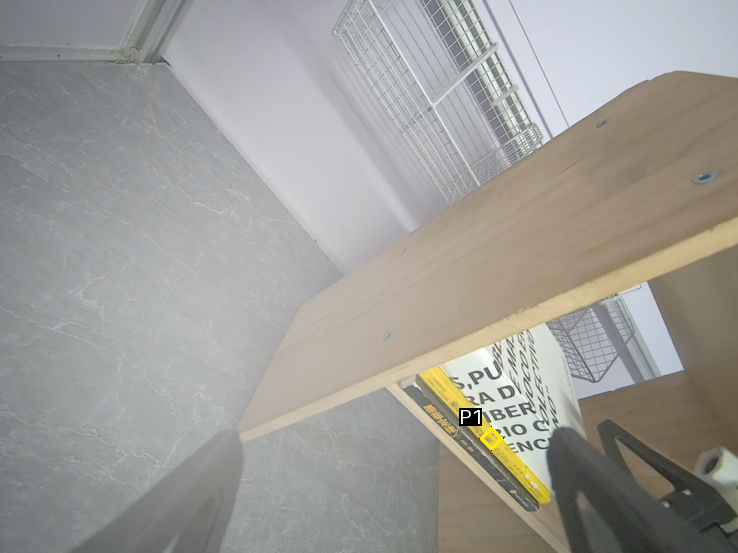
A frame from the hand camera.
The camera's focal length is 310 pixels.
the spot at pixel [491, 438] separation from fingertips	20.3 cm
